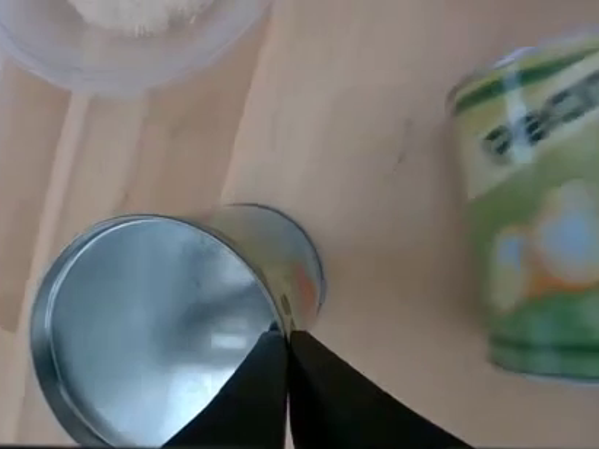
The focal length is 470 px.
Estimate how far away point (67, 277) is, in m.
0.12
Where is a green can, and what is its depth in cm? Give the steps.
Pixel: (579, 114)
Endpoints: (574, 37), (574, 379)
Apparent size = 379 - 37 = 342 px
Real size ≈ 9.8 cm
Depth = focal length × real size / apparent size = 470 × 9.8 / 342 = 13.5 cm
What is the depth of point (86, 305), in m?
0.12
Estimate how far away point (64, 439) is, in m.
0.26
